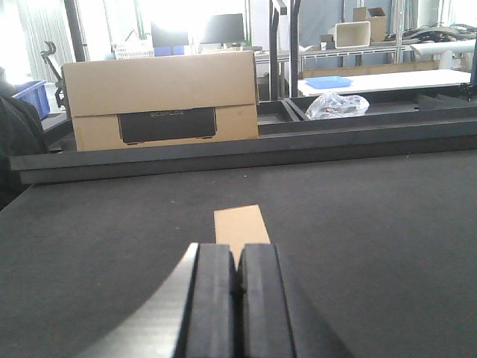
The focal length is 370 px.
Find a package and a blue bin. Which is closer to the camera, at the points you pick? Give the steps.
Package: at (189, 98), depth ≈ 94.2 cm
Blue bin: at (330, 81), depth ≈ 235.5 cm
Compare the depths: 94.2 < 235.5
Answer: package
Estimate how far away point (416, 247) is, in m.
0.602
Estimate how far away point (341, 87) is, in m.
2.254
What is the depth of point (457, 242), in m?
0.604
